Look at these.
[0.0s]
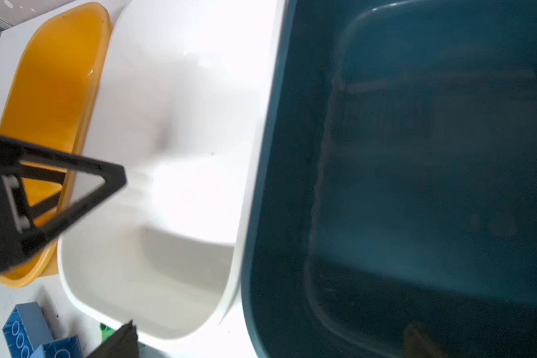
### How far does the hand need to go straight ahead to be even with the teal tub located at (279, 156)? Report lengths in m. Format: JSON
{"result_m": 0.073}

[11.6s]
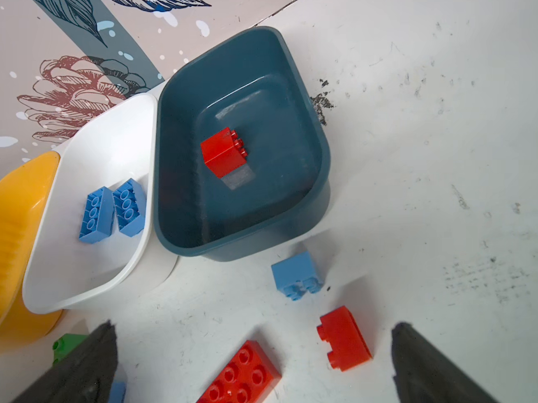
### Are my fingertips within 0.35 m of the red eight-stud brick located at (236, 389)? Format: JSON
{"result": true}

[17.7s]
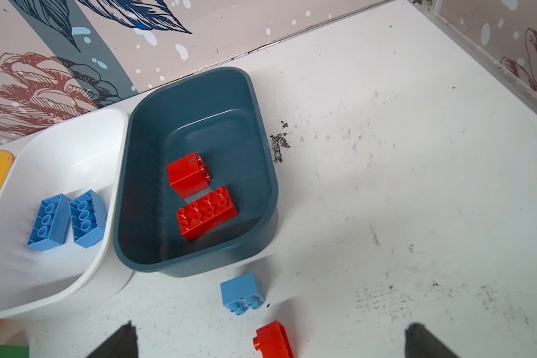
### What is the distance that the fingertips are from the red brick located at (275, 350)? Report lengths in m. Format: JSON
{"result_m": 0.135}

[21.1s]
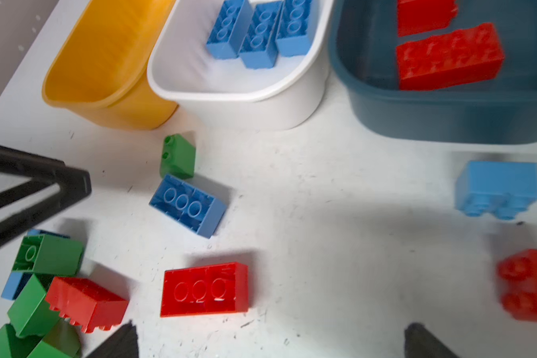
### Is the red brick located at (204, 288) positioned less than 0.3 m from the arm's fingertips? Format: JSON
{"result": true}

